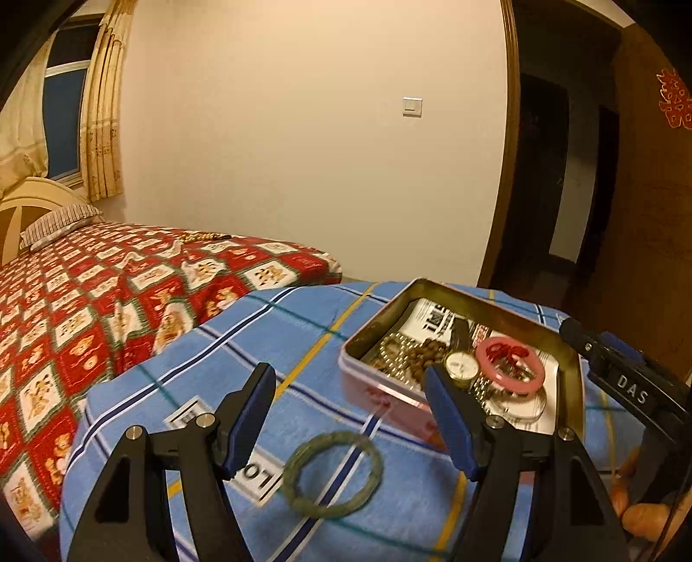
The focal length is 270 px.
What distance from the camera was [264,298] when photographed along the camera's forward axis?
29.6 centimetres

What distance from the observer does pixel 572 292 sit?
195.9 centimetres

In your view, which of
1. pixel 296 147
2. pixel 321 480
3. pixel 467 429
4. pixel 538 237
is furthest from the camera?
pixel 538 237

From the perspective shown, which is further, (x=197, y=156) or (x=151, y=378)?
(x=197, y=156)

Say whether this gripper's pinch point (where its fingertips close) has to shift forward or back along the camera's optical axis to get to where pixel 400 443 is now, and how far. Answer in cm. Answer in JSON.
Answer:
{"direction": "forward", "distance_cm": 4.0}

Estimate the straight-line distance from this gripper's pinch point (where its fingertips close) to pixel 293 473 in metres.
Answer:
0.084

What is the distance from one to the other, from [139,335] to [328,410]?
0.788ft

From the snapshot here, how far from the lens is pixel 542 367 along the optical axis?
7.92 inches

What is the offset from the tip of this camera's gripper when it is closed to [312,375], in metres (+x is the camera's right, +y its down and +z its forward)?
(-0.030, 0.032, 0.090)

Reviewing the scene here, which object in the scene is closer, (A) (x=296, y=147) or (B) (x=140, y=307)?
(B) (x=140, y=307)

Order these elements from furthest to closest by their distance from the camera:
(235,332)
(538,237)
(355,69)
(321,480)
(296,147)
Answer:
(538,237) > (296,147) > (355,69) > (235,332) > (321,480)

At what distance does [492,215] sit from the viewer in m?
1.073

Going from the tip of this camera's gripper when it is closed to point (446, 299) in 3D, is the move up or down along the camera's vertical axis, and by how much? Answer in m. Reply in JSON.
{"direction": "up", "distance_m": 0.034}

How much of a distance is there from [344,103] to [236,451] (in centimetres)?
138.7

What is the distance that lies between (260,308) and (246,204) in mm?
1449

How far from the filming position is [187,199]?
5.357 feet

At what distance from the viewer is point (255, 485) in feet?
0.435

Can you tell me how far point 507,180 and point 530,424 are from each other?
116.4 cm

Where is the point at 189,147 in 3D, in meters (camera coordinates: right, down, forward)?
(-1.128, -1.068, 1.412)

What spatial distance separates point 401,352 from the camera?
0.236m

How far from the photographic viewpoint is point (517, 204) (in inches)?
86.22

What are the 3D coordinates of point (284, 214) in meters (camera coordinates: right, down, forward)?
(-0.367, -0.481, 1.439)

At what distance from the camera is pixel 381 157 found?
112.6 cm

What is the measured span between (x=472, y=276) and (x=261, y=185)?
1275 mm

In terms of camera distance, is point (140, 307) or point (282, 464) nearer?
point (282, 464)

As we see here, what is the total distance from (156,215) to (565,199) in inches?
153.43

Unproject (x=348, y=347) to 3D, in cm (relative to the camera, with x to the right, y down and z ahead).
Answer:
(0.0, 3.7, 20.0)
